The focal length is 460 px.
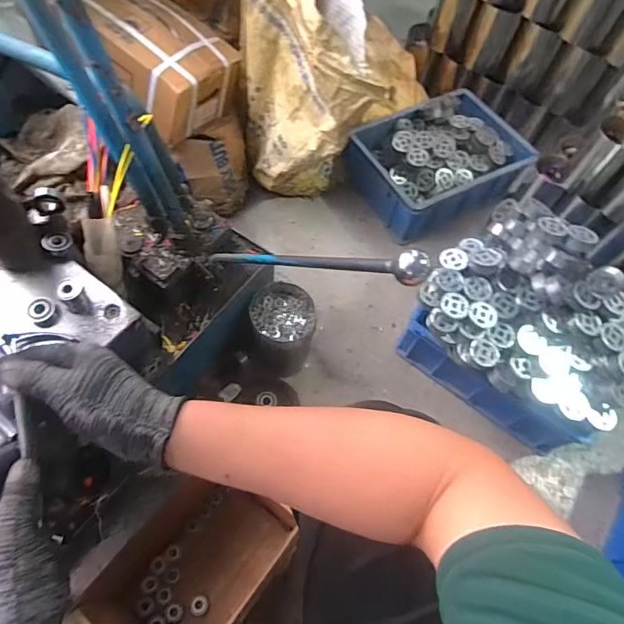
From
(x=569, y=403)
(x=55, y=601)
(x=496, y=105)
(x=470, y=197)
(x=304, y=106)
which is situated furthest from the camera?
(x=496, y=105)

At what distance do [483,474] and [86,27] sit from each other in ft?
1.763

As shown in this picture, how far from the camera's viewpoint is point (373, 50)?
4.443ft

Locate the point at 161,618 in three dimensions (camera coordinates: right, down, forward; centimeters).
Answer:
(-25.7, 52.2, 74.2)

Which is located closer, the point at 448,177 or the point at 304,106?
the point at 304,106

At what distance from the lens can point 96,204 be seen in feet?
2.076

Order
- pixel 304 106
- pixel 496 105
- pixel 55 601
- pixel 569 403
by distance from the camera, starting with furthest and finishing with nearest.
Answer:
1. pixel 496 105
2. pixel 304 106
3. pixel 569 403
4. pixel 55 601

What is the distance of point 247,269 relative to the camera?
0.844 meters

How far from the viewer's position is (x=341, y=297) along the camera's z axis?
3.704 feet

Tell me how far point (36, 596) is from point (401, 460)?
29.9 cm

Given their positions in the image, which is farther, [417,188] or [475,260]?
[417,188]

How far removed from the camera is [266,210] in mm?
1306

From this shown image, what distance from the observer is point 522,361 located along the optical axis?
86.6 centimetres

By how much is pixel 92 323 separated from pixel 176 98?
57.6 cm

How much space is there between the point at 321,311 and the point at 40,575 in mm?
823

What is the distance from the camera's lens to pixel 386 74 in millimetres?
1328

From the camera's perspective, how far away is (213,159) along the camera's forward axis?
1095 mm

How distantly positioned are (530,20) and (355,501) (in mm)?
1367

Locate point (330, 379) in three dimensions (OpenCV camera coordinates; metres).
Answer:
(0.041, 0.155, 1.031)

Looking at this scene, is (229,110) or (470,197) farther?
(470,197)

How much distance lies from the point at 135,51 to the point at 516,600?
1073mm

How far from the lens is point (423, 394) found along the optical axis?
102.9 centimetres

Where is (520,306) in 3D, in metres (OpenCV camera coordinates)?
(0.387, -0.008, 0.877)
